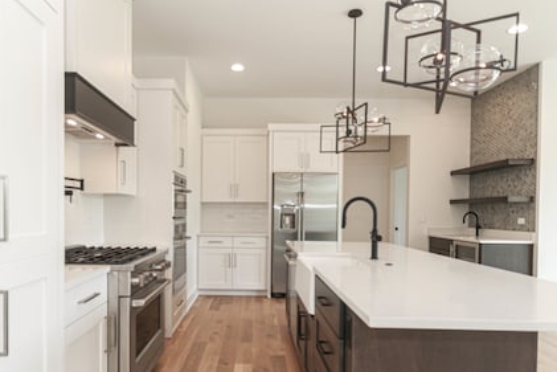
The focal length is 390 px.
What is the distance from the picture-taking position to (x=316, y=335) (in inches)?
82.6

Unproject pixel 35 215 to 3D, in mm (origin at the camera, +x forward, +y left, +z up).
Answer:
(1195, 788, -95)

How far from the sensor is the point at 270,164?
5.47 metres

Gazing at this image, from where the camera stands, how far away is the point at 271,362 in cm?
298

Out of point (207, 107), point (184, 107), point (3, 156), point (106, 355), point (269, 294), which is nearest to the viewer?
point (3, 156)

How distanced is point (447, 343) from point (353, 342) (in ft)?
1.06

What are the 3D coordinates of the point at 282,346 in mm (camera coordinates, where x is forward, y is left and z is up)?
(3358, -29, -1430)

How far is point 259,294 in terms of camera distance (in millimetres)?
5406

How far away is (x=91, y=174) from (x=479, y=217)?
5.39 m

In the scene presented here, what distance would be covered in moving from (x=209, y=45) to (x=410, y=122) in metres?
3.48

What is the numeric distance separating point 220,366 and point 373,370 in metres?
1.86

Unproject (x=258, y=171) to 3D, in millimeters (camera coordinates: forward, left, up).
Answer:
(5715, 309, 198)

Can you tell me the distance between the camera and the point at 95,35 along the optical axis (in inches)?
91.4

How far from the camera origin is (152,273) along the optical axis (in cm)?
250

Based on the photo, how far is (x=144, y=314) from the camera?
234 centimetres

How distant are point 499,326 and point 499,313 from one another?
96 mm

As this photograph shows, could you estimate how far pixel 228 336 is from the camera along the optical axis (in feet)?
11.7

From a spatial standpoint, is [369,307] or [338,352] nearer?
[369,307]

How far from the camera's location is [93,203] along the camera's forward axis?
10.8ft

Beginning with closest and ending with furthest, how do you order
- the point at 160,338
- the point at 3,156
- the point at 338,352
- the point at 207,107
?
1. the point at 3,156
2. the point at 338,352
3. the point at 160,338
4. the point at 207,107

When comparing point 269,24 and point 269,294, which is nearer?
point 269,24

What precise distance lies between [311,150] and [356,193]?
8.35 feet

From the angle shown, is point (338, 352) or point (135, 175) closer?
point (338, 352)
